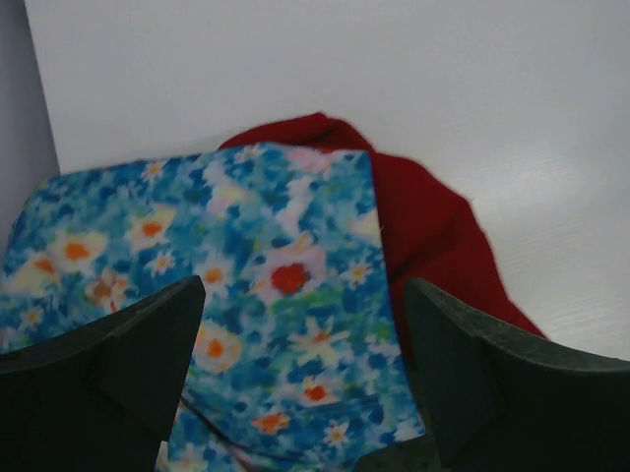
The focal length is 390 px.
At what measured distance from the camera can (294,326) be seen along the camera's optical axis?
0.254 meters

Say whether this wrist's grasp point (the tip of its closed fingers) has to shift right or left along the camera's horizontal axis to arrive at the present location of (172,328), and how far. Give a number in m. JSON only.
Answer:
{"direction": "left", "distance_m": 0.040}

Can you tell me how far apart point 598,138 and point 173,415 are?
0.436 meters

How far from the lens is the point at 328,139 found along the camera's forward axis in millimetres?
311

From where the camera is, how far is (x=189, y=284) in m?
0.138

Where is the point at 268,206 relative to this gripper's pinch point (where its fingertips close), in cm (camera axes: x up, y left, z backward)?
(4.0, 2.7, -10.6)

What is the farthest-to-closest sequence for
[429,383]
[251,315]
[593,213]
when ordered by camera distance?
[593,213]
[251,315]
[429,383]

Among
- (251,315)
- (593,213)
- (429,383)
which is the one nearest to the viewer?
(429,383)

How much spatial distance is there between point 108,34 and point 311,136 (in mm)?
260

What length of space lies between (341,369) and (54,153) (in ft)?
1.270

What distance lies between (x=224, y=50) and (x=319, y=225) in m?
0.245

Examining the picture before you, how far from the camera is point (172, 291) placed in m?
0.125

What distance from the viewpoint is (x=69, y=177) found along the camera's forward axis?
29.3 centimetres

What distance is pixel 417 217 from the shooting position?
0.268m

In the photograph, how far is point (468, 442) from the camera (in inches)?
3.52

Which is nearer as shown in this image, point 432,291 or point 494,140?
point 432,291

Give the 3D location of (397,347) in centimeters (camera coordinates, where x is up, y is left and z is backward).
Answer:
(-7.0, -5.2, -25.2)

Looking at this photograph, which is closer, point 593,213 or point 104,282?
point 104,282

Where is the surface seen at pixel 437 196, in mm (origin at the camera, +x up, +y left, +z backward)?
(32, -85, -273)

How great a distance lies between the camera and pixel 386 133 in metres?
0.378

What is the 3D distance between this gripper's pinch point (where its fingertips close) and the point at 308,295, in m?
0.105

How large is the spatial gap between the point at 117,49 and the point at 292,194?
11.13 inches

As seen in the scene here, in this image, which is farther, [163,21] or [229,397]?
[163,21]

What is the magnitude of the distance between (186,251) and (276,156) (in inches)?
3.47

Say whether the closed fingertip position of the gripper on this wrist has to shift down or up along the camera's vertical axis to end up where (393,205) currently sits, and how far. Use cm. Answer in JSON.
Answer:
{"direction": "up", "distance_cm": 4.2}

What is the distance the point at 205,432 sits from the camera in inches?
11.39

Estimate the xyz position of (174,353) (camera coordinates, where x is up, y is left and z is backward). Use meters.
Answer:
(-0.036, 0.046, -0.123)
